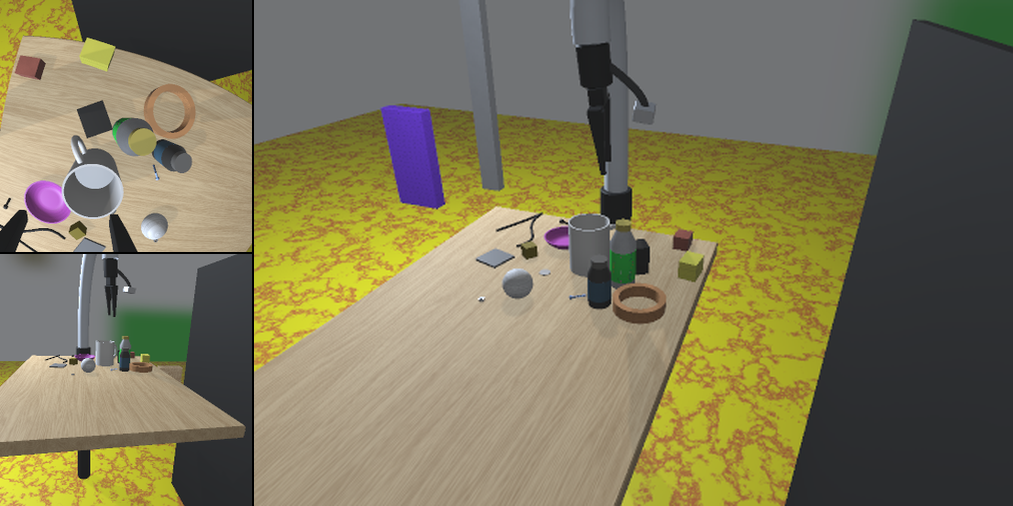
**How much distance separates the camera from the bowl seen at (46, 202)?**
roughly 29.9 cm

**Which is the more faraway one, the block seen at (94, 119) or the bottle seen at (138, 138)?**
the block

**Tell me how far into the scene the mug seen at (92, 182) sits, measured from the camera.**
roughly 31.1 cm

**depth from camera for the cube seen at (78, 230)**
roughly 29.1 cm

